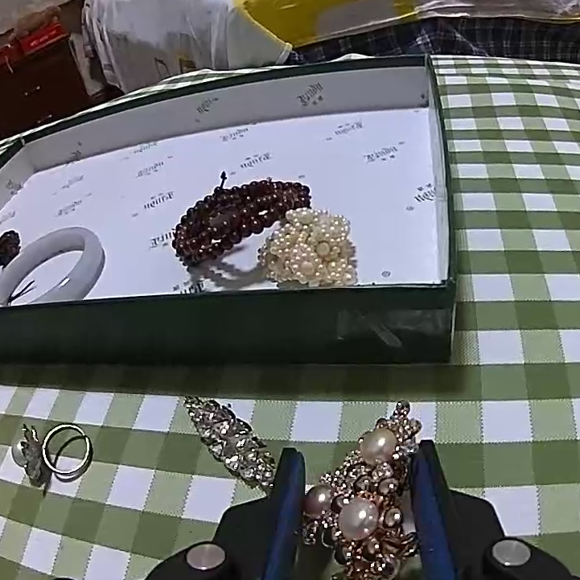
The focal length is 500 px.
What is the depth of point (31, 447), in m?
0.140
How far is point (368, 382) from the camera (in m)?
0.157
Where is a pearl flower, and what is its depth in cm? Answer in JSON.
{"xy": [309, 249], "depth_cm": 17.3}
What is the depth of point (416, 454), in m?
0.116
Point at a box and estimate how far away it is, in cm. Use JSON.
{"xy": [358, 129], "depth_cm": 27.5}
